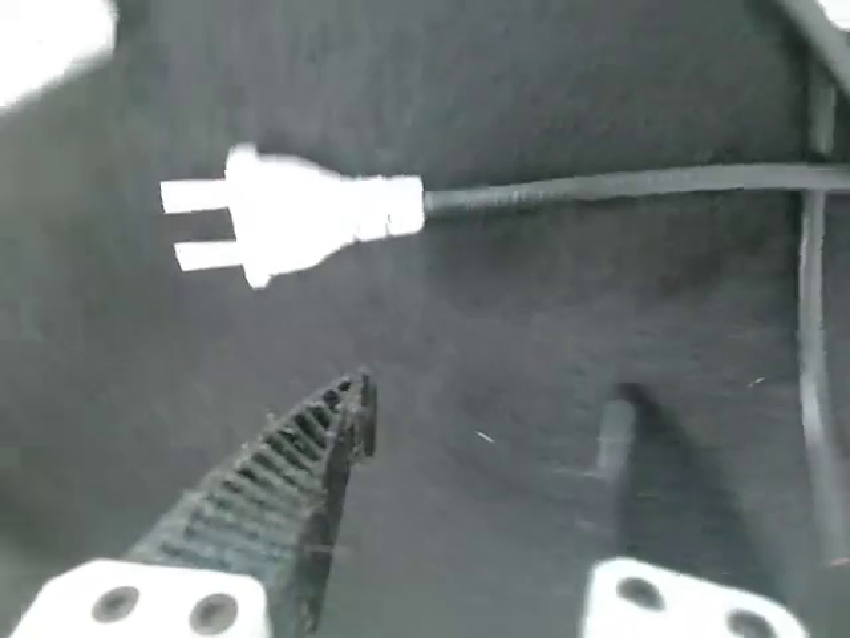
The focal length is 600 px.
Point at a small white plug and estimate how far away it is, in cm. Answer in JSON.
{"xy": [296, 212], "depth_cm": 13.3}
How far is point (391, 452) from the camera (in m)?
0.170
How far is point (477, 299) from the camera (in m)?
0.143
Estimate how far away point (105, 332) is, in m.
0.152
